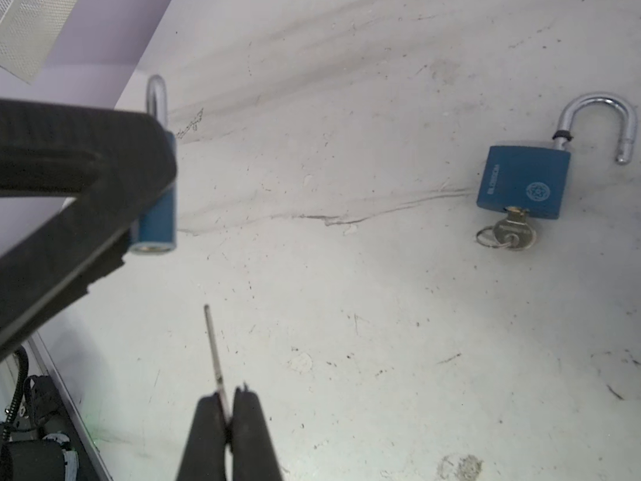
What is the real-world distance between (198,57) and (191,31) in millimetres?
51

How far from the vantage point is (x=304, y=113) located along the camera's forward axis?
13.55 inches

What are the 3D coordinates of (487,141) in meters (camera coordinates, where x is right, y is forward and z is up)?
(0.101, 0.278, 0.061)

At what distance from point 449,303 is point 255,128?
0.702 feet

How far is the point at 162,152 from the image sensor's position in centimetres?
7.7

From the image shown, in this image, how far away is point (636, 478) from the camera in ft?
0.717

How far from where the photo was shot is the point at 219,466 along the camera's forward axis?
73 mm

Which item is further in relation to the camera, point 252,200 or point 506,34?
point 252,200

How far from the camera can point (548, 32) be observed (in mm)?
279

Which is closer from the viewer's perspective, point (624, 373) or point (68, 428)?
point (624, 373)

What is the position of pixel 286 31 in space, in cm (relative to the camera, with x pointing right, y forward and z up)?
(-3.4, 37.9, 19.6)

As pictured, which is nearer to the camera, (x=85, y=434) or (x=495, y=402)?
(x=495, y=402)

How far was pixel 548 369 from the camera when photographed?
0.238 metres

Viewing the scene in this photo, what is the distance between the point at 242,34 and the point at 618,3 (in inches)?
11.97

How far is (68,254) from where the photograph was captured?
0.065 meters

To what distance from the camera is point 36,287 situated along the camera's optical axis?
61 millimetres

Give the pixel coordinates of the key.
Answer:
[212,347]

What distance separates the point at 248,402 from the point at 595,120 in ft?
0.833
